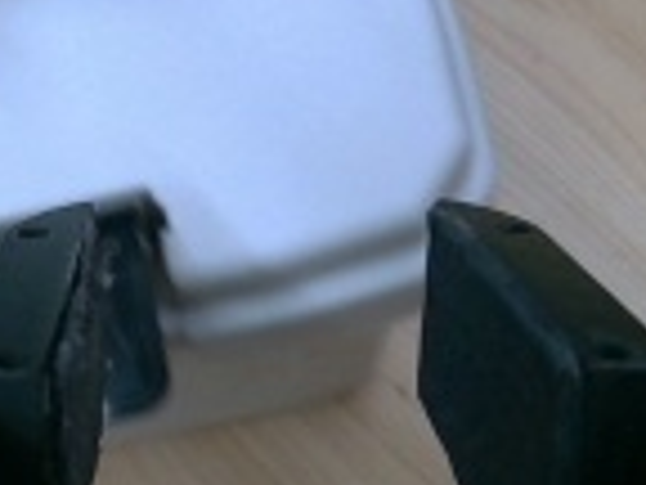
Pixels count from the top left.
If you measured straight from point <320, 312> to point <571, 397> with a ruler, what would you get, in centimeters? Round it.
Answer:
They're about 9 cm apart.
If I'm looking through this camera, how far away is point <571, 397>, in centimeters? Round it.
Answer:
Roughly 8 cm from the viewpoint.
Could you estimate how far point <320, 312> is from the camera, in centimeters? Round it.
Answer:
16 cm.
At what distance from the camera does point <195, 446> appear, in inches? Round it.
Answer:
It's about 11 in away.
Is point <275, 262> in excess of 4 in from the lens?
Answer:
yep
